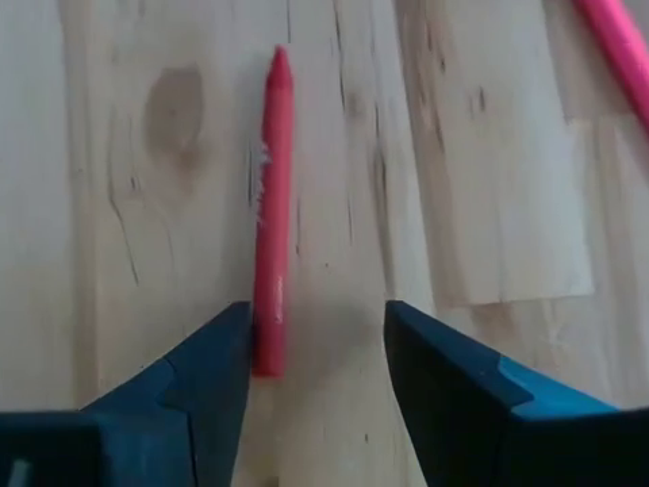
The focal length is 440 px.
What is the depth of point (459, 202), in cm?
11.9
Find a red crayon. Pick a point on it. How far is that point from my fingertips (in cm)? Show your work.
Where the fingertips would meet: at (324, 318), depth ≈ 10.9 cm
Red crayon: at (273, 203), depth ≈ 11.5 cm
Ahead = object depth − fingertip depth = 11.5 − 10.9 = 0.6 cm
Right of the fingertips ≈ -1.3 cm
Down from the fingertips ≈ -2.9 cm
Distance = √(ahead² + right² + down²) = √(0.6² + (-1.3)² + (-2.9)²) = 3.2 cm
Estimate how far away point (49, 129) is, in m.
0.120
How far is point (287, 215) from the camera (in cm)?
11.6
